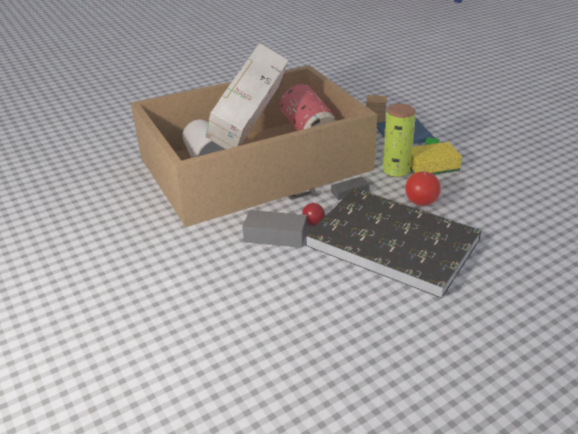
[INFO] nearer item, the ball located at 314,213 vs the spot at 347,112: The ball located at 314,213
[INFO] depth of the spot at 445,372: 0.81 m
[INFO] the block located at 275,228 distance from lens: 1.01 m
